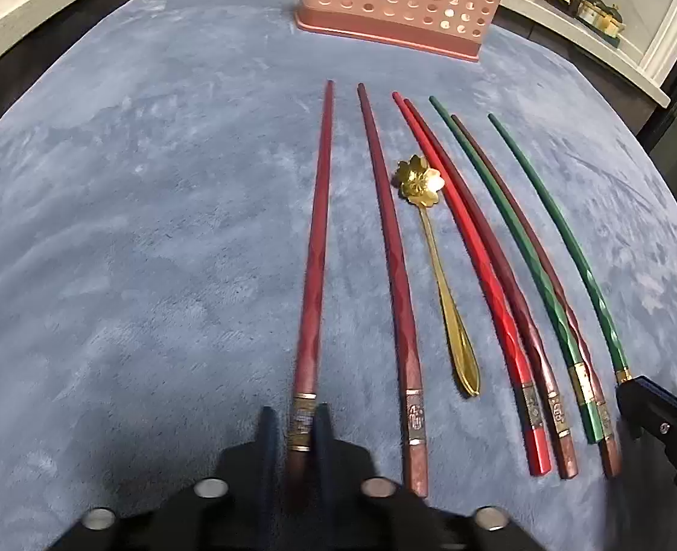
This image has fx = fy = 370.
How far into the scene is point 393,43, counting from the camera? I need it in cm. Looks like 29.5 centimeters.
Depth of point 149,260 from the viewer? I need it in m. Looks like 0.139 meters.
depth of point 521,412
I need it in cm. Point 521,412 sits about 13.4 centimeters away.
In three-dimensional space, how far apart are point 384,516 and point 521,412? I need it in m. It comes to 0.096 meters.
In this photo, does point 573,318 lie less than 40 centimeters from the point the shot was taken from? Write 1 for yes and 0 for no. 1
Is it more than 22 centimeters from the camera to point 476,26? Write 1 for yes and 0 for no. 1
